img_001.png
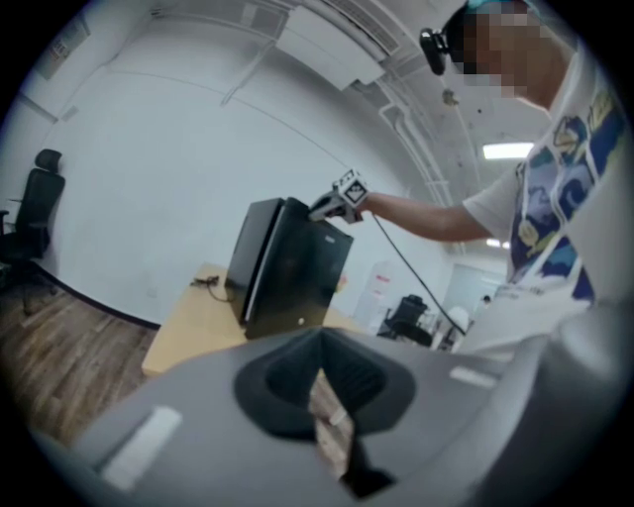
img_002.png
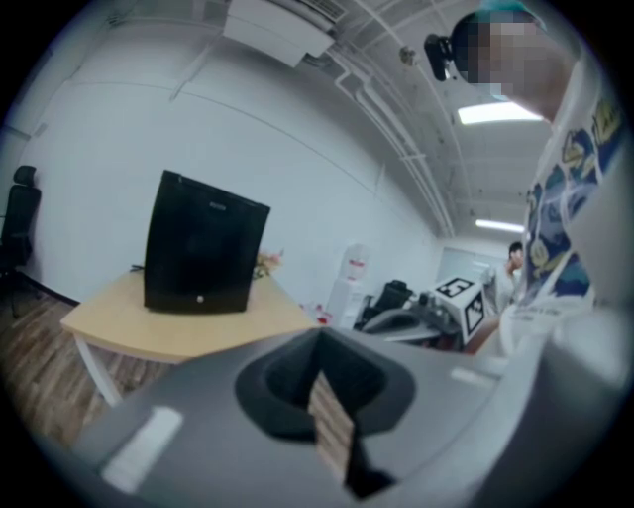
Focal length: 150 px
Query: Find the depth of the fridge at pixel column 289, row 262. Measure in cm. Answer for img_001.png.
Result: Approximately 48.9cm.
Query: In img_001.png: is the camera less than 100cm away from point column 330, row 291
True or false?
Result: True.
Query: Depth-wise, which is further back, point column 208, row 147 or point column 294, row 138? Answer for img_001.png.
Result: Point column 294, row 138.
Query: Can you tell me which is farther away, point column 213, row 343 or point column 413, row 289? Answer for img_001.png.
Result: Point column 413, row 289.
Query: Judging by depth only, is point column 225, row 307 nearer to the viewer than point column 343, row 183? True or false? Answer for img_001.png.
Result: False.
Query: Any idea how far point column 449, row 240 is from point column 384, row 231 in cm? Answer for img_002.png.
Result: Approximately 316.2cm.
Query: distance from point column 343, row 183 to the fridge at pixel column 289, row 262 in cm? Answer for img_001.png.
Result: Approximately 29.8cm.
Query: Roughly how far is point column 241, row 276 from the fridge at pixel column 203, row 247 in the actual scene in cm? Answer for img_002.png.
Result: Approximately 18.7cm.
